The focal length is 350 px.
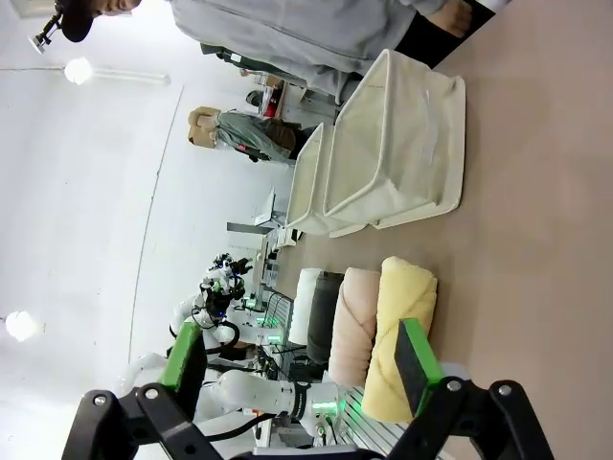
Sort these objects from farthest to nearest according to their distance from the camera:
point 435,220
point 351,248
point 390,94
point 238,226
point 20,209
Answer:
point 20,209, point 238,226, point 351,248, point 435,220, point 390,94

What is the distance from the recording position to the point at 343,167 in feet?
2.278

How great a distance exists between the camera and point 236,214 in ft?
15.337

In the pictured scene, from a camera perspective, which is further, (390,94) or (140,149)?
(140,149)

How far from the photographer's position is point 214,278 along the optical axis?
1.306 meters

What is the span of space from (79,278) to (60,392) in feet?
5.538

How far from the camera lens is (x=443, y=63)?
0.537m

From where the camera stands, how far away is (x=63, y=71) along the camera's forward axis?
3.689 m

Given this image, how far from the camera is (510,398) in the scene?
0.081 meters

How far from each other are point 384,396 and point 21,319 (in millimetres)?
5147

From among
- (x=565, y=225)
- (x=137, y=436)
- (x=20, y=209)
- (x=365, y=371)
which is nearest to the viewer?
(x=137, y=436)

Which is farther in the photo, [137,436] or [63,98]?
[63,98]

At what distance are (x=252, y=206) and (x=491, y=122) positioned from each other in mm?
4462

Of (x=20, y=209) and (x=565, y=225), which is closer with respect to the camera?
(x=565, y=225)

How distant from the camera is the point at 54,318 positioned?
3.707 metres

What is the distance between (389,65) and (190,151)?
4.497 m

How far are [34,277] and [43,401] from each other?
1661mm

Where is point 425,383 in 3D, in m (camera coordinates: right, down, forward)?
(0.037, 0.046, 0.098)

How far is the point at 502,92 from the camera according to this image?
14.81 inches

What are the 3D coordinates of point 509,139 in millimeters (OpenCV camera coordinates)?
(243, -117, 360)

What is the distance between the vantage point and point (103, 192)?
4019 mm

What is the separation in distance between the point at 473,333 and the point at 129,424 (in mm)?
381

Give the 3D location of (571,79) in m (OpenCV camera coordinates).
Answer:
(0.276, -0.165, 0.260)
